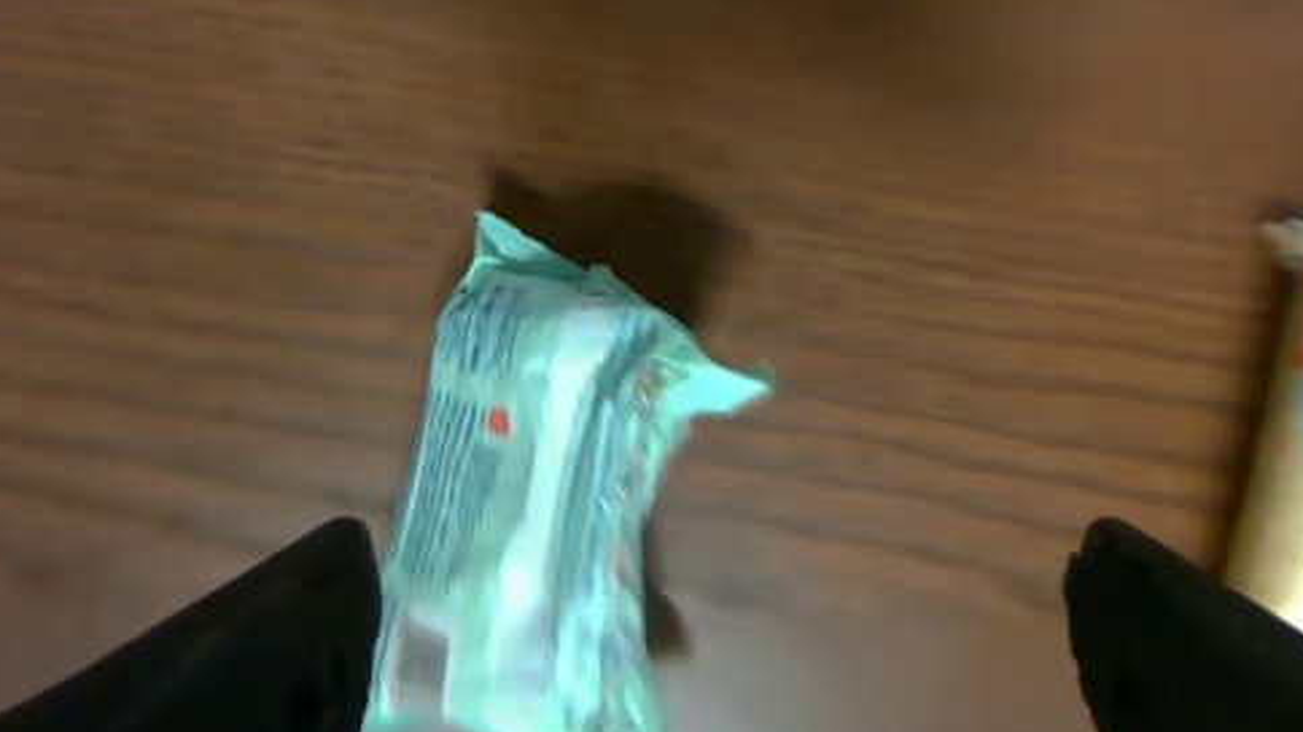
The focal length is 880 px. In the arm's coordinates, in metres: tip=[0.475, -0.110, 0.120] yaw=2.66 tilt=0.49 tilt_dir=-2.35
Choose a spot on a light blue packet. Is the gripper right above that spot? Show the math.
Light blue packet: at (577, 380)
Spot straight below the gripper: (633, 405)
Offset right in the picture ≈ -0.014 m
Offset up in the picture ≈ 0.013 m
Picture right, in the arm's axes = (cos(yaw), sin(yaw)) = (cos(2.66), sin(2.66)) = (-0.886, 0.463)
Picture up, in the arm's axes = (-sin(yaw), cos(yaw)) = (-0.463, -0.886)
Move = offset right · picture right + offset up · picture up = -0.014 · (-0.886, 0.463) + 0.013 · (-0.463, -0.886) = (0.006, -0.018) m
New position = tip + move = (0.475, -0.110) + (0.006, -0.018) = (0.481, -0.128) m
Distance to move = √(0.006² + (-0.018)²) = 0.019 m
Lined up (within 0.02 m)? 0.019 < 0.02, so yes
